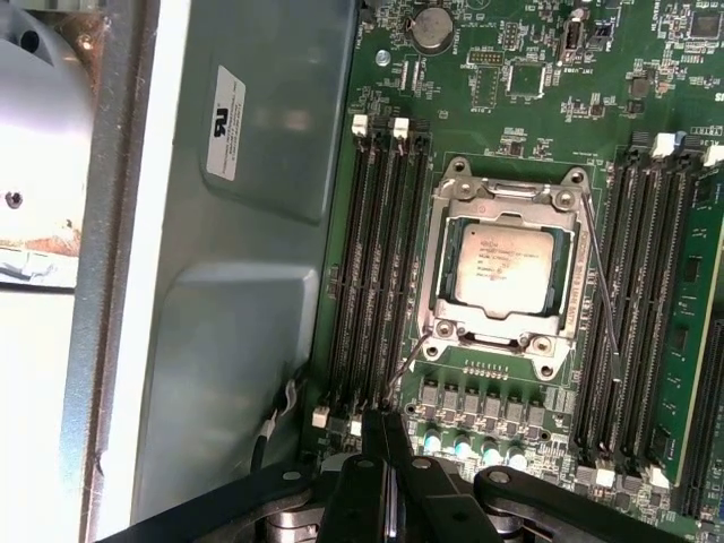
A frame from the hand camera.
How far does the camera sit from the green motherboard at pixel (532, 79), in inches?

8.7 inches

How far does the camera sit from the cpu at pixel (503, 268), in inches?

8.6 inches

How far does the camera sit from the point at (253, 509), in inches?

3.6 inches

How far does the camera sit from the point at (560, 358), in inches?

8.6 inches

